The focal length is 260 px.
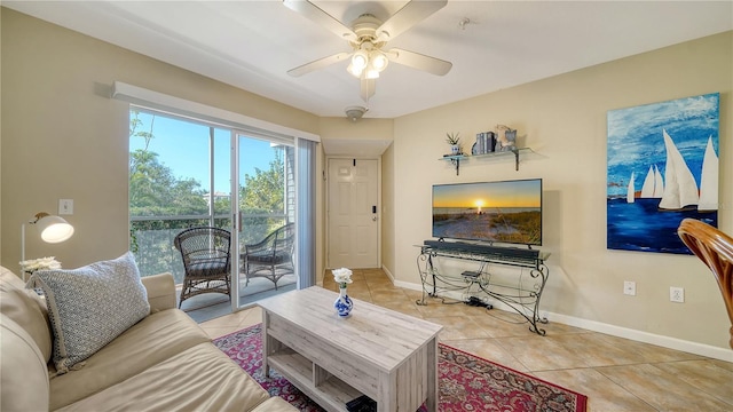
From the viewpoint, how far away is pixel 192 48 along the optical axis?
2092 millimetres

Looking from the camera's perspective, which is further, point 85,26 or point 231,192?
point 231,192

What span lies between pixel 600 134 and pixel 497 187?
965 mm

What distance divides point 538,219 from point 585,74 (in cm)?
143

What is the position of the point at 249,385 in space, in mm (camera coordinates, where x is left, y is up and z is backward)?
(484, -738, -1054)

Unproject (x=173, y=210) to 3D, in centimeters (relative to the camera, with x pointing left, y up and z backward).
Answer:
(267, -6, -354)

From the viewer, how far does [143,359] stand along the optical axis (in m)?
1.19

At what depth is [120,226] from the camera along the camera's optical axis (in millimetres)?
2100

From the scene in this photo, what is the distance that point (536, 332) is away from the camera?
2.35 metres

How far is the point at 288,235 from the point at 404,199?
1.71 m

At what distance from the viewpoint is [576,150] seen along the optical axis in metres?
2.48

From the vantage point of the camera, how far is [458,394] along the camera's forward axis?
1605mm

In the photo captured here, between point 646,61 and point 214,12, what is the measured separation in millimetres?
3431

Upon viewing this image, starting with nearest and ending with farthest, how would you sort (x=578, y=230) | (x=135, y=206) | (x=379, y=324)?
(x=379, y=324) < (x=578, y=230) < (x=135, y=206)

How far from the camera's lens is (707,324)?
6.48 feet

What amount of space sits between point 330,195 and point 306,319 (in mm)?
3299

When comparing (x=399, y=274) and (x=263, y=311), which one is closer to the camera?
(x=263, y=311)

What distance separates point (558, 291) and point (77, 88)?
4.47 metres

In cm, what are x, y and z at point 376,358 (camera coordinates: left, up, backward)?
(-4, -70, -117)

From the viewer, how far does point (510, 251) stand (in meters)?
2.51

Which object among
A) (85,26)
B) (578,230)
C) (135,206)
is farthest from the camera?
(135,206)

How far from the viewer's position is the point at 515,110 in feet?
9.19

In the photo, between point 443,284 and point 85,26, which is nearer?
point 85,26
